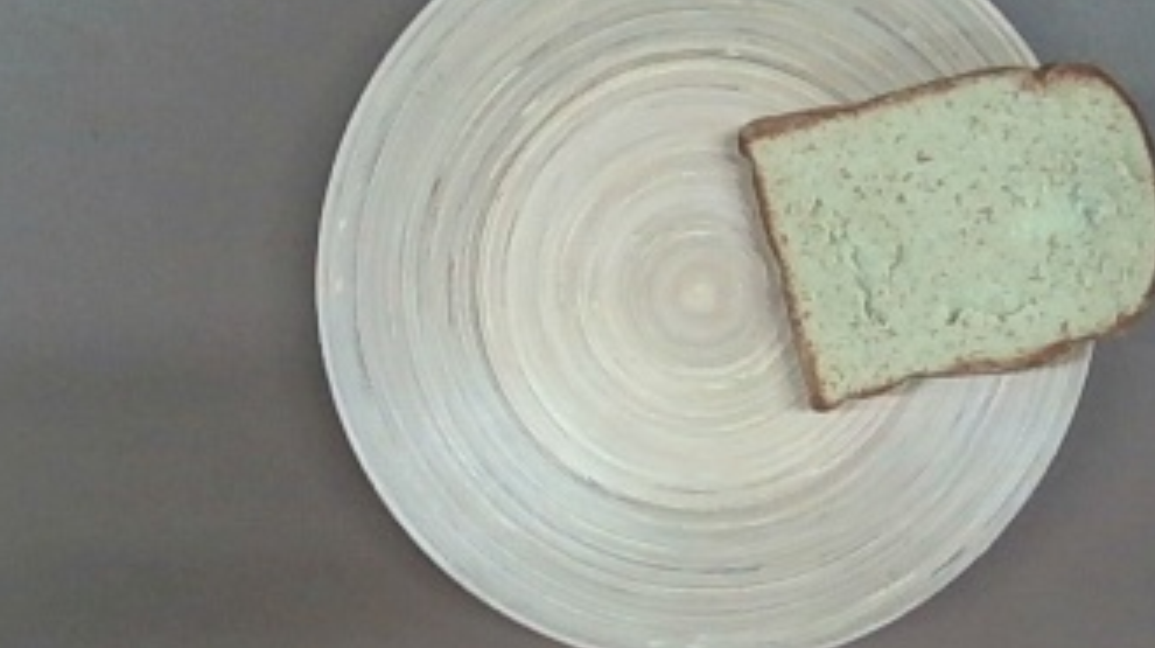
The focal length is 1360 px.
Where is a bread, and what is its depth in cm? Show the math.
Pixel: (960, 225)
Endpoints: (933, 86), (994, 370)
Size in the image = sqrt((994 - 933)^2 + (370 - 86)^2) = 290 px
Physical size: about 10.8 cm
Depth = focal length * physical size / size in the image = 1360 * 10.8 / 290 = 50.6 cm
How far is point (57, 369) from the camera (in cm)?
57.3
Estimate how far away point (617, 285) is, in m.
0.553
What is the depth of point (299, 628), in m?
0.597
